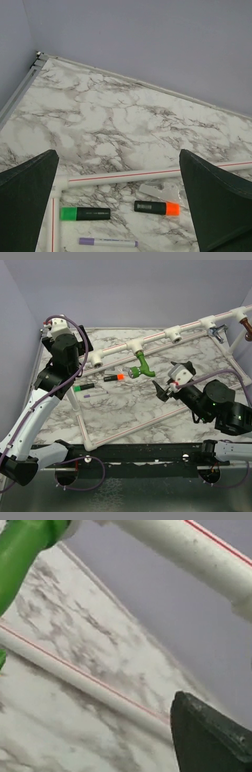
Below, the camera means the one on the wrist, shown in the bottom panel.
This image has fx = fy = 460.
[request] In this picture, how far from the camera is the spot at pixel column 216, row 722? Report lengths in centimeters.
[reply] Approximately 11.4 cm
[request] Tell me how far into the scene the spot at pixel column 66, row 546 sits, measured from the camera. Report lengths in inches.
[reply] Approximately 33.0 in
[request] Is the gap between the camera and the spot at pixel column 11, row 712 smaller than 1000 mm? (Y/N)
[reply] Y
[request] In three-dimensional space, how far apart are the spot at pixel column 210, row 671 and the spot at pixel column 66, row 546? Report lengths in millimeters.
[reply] Approximately 341 mm
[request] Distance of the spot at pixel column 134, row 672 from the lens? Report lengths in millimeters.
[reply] Approximately 748 mm
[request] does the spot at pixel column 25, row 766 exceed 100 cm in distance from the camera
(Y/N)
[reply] N
